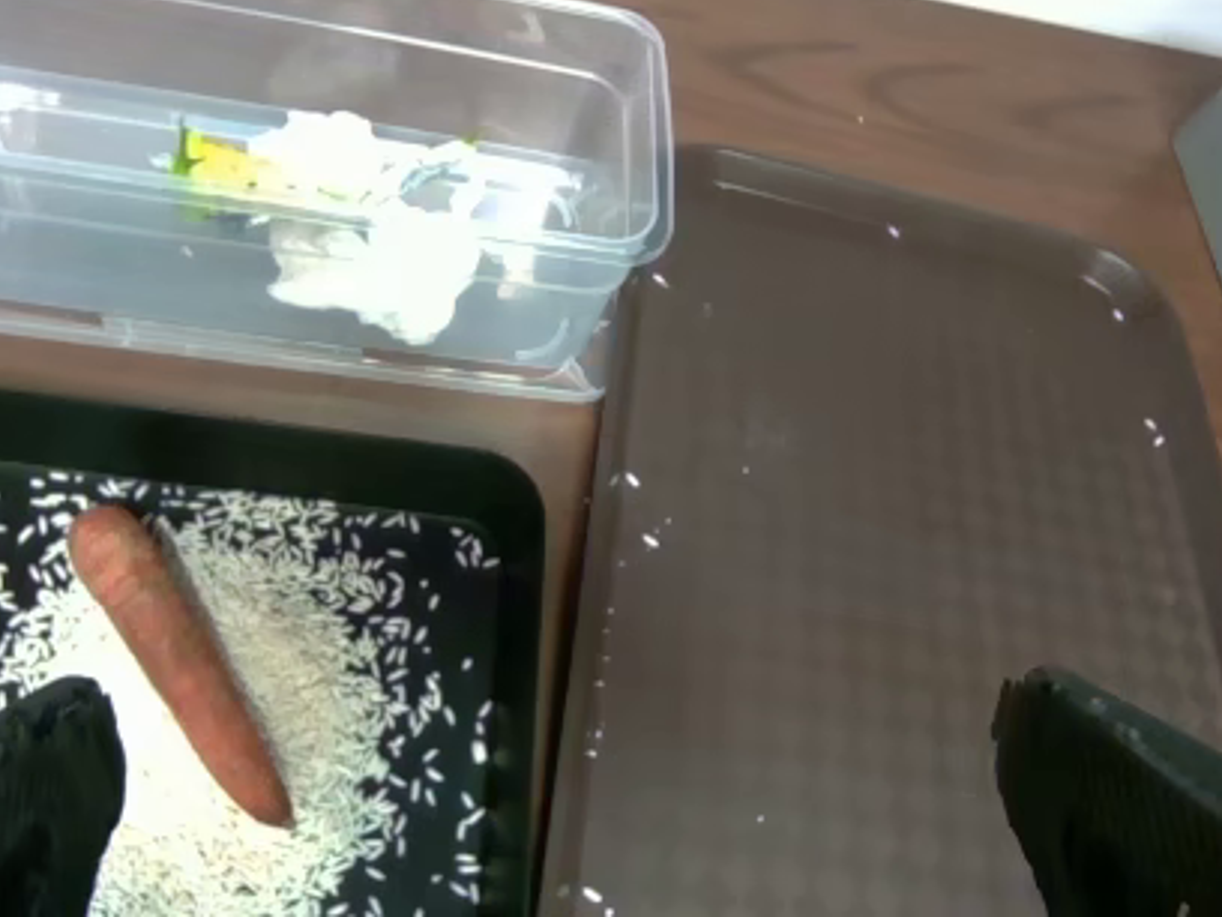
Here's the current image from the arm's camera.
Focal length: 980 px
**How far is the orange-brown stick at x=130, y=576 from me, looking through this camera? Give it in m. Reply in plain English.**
The depth of the orange-brown stick at x=130, y=576 is 0.32 meters.

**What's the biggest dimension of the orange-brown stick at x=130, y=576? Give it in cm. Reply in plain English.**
Taking its longest dimension, the orange-brown stick at x=130, y=576 measures about 12 centimeters.

